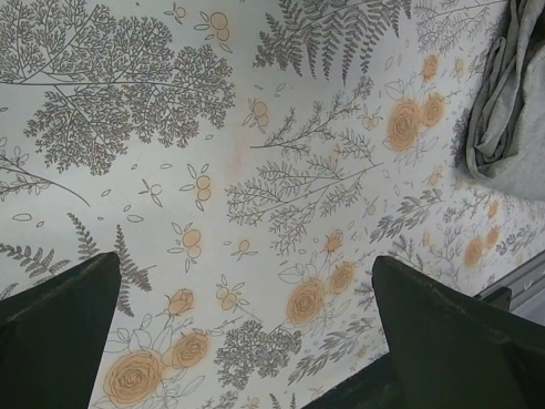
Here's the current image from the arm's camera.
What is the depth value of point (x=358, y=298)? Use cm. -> 40.3
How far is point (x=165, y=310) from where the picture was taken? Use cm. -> 27.9
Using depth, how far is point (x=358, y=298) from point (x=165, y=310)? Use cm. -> 19.4
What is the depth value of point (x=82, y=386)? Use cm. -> 11.4
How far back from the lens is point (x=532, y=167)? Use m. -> 0.489
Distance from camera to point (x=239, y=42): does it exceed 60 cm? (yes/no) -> no
